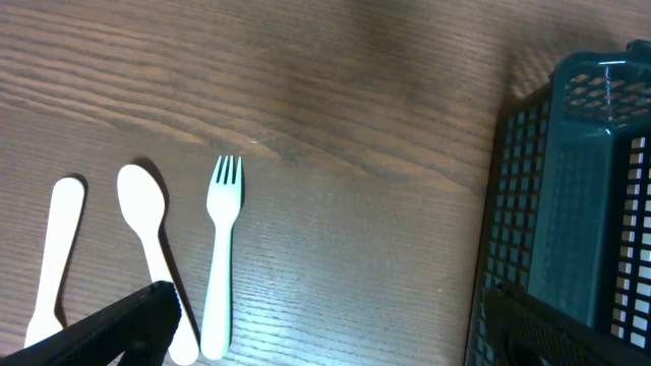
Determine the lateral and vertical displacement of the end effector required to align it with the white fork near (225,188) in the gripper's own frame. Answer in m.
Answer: Left 0.079 m / down 0.044 m
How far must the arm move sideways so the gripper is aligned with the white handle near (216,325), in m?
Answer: Left 0.087 m
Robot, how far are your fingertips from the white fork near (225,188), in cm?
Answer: 18.1 cm
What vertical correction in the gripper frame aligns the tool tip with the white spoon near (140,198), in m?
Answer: Down 0.050 m
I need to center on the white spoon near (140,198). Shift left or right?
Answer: Left
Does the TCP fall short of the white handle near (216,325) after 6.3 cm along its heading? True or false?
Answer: True
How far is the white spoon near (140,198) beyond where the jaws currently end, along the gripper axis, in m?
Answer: 0.152 m
